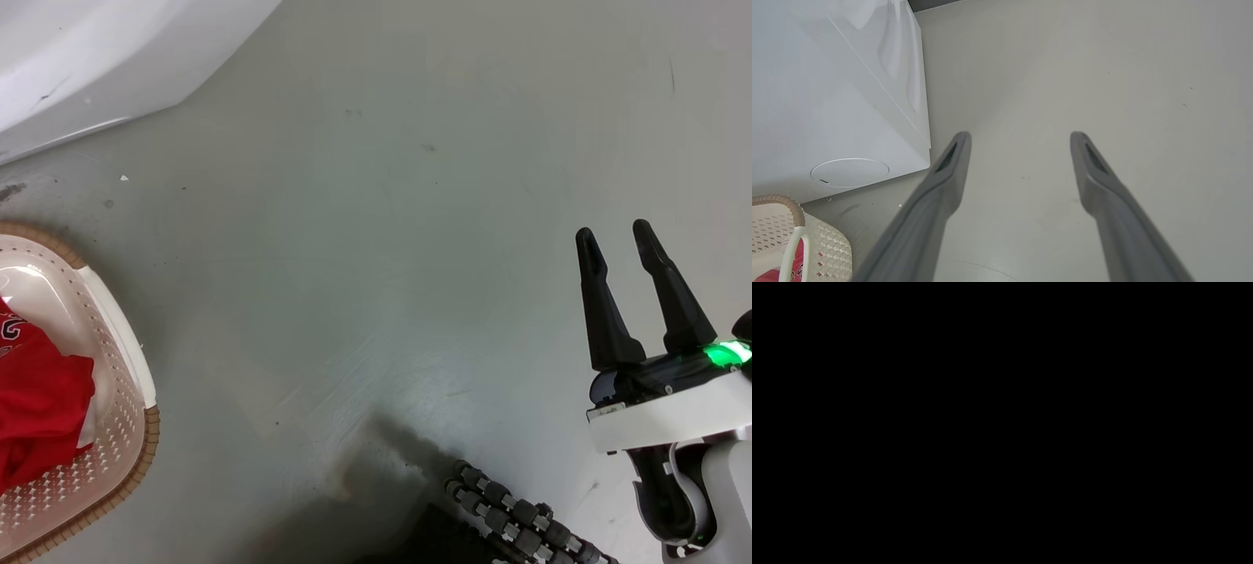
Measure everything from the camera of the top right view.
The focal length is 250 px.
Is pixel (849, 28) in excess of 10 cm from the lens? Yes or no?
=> Yes.
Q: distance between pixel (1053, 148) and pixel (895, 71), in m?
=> About 0.324 m.
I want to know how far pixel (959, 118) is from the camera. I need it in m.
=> About 0.574 m.
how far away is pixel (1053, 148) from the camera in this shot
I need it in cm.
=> About 50.6 cm.
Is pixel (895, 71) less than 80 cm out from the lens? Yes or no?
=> Yes.
